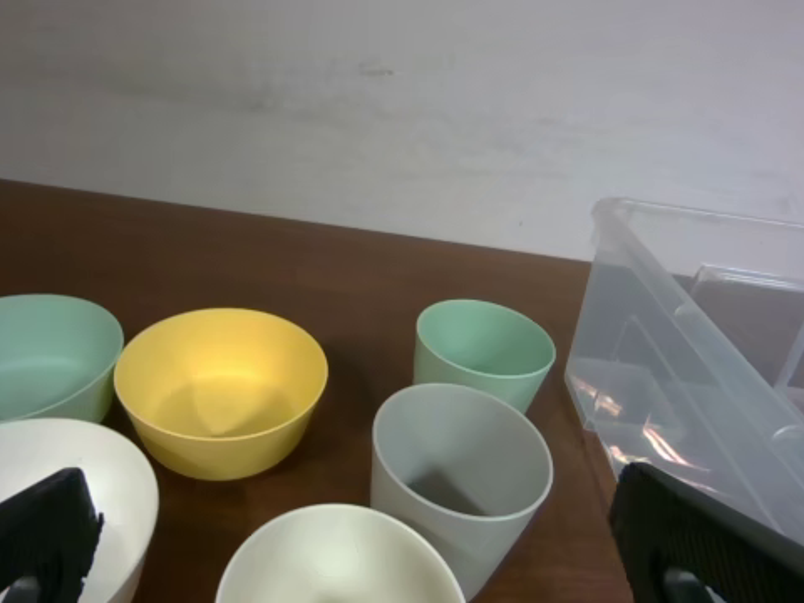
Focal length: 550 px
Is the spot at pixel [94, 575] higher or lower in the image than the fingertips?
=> Lower
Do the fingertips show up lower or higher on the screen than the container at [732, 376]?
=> Lower
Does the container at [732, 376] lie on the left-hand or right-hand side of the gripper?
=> Right
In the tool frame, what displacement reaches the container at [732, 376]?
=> 0.146 meters right, 0.046 meters down, 0.106 meters forward
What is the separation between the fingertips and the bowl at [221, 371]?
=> 0.290 meters
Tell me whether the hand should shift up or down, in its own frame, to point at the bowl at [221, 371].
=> Down
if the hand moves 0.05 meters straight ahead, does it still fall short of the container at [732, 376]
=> Yep
